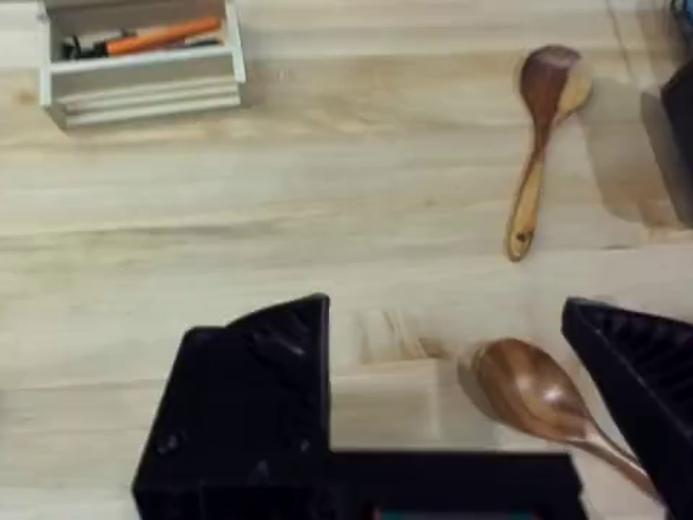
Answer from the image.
For this image, determine the depth of the surface at x=631, y=96. In millimeters, please.
About 562 mm.

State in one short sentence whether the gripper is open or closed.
The gripper is open.

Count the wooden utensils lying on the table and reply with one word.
Two

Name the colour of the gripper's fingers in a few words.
They are black.

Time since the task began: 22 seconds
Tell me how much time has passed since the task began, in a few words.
22 seconds

